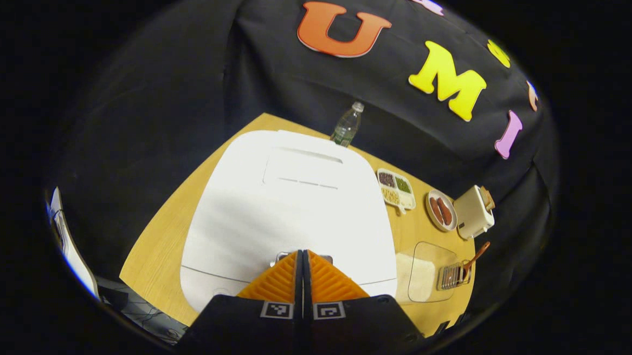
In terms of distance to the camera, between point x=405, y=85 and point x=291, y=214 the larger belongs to point x=405, y=85.
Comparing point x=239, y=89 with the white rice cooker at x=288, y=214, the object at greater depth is point x=239, y=89.
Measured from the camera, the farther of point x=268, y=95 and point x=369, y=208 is point x=268, y=95.
